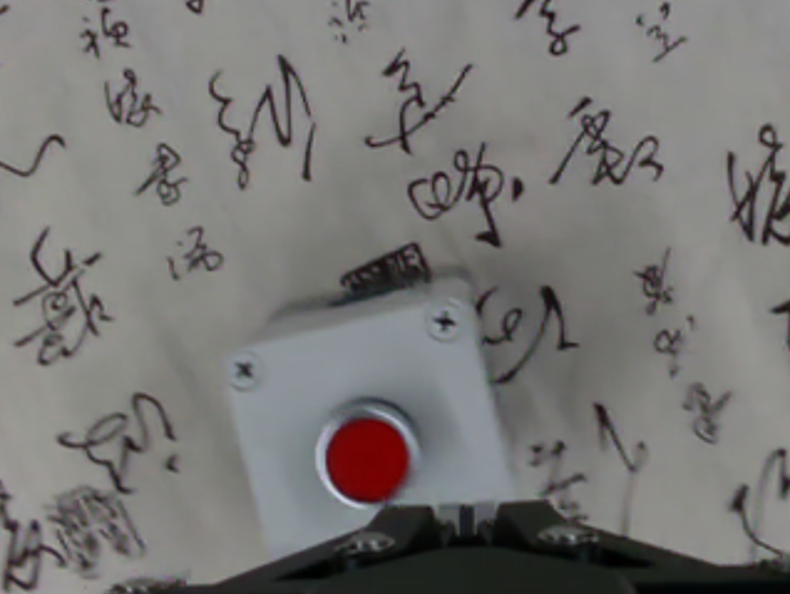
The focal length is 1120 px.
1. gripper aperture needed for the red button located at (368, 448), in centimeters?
2.3 centimeters
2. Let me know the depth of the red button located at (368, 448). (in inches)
12.2 inches or so.
